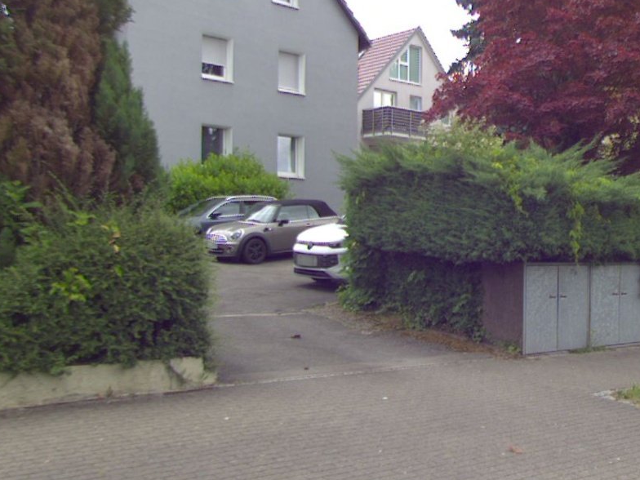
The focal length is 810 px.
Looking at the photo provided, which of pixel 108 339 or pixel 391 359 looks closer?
pixel 108 339

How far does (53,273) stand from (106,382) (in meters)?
1.08

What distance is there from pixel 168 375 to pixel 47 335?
1.20 m

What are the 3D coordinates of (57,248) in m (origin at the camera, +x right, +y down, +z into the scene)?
(-2.29, 0.08, 7.54)

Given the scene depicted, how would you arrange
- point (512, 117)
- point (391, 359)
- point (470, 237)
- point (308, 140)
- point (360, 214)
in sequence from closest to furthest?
point (391, 359) < point (470, 237) < point (360, 214) < point (512, 117) < point (308, 140)

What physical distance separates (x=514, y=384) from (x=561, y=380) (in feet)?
2.28

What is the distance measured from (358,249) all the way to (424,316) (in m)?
1.67

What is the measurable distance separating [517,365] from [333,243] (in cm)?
586

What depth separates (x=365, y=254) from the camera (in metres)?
13.0

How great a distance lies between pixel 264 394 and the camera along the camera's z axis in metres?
7.80

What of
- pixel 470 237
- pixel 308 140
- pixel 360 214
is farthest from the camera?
pixel 308 140

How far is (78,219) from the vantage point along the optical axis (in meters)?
7.75

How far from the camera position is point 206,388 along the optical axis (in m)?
8.02

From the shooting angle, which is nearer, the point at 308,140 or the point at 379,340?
the point at 379,340

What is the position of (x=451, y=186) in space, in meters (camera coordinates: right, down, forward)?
(1.83, -0.71, 11.11)

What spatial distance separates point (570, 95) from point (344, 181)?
3.98 meters

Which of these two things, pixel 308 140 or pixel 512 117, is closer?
pixel 512 117

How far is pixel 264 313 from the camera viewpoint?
41.5 ft

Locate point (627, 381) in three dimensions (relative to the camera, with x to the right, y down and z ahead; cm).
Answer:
(347, 153, 875)

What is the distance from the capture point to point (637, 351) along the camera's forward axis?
1103cm

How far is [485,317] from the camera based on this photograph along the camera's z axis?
1127 cm

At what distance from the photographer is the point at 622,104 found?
39.7ft

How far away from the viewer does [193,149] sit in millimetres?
26314
